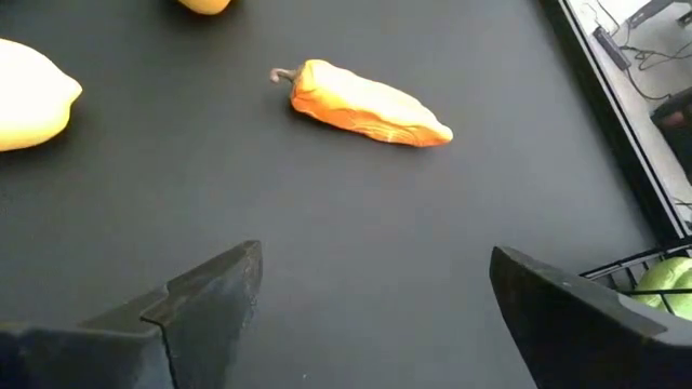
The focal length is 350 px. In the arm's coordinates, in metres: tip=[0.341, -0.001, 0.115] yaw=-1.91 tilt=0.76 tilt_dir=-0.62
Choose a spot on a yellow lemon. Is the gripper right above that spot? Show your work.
Yellow lemon: at (39, 91)
Going straight down, the gripper lands at: (314, 293)
Offset right in the image ≈ -0.150 m
Offset up in the image ≈ 0.087 m
Image right, in the arm's axes = (cos(yaw), sin(yaw)) = (cos(-1.91), sin(-1.91)) = (-0.333, -0.943)
Image up, in the arm's axes = (-sin(yaw), cos(yaw)) = (0.943, -0.333)
Move = offset right × image right + offset up × image up = -0.150 × (-0.333, -0.943) + 0.087 × (0.943, -0.333) = (0.132, 0.112) m
Target = tip + move = (0.341, -0.001) + (0.132, 0.112) = (0.473, 0.111) m
Distance to move = √(0.132² + 0.112²) = 0.173 m
Lined up (within 0.02 m)? 0.173 ≥ 0.02, so no
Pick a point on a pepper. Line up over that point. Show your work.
Pepper: at (349, 102)
Going straight down, the gripper lands at: (314, 293)
Offset right in the image ≈ 0.013 m
Offset up in the image ≈ 0.123 m
Image right, in the arm's axes = (cos(yaw), sin(yaw)) = (cos(-1.91), sin(-1.91)) = (-0.333, -0.943)
Image up, in the arm's axes = (-sin(yaw), cos(yaw)) = (0.943, -0.333)
Move = offset right × image right + offset up × image up = 0.013 × (-0.333, -0.943) + 0.123 × (0.943, -0.333) = (0.112, -0.053) m
Target = tip + move = (0.341, -0.001) + (0.112, -0.053) = (0.453, -0.054) m
Distance to move = √(0.112² + (-0.053)²) = 0.124 m
Already lined up (within 0.02 m)? 0.124 ≥ 0.02, so no
